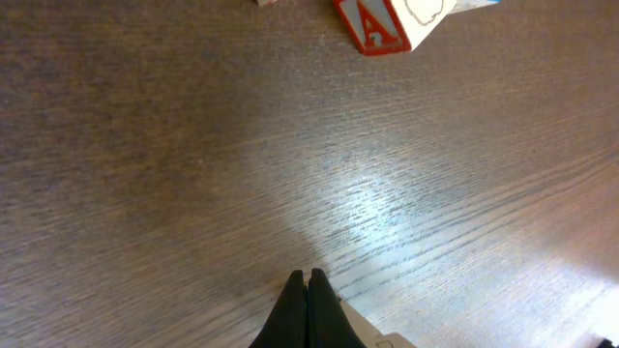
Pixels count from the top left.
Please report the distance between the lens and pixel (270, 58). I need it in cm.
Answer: 12.3cm from the camera.
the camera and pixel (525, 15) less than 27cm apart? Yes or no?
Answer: yes
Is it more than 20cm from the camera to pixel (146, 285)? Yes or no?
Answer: no
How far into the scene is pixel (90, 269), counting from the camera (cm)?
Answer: 10.8cm from the camera.
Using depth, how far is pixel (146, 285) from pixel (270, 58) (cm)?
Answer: Best guess: 10.0cm.
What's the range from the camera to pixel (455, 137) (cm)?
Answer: Maybe 18.9cm.
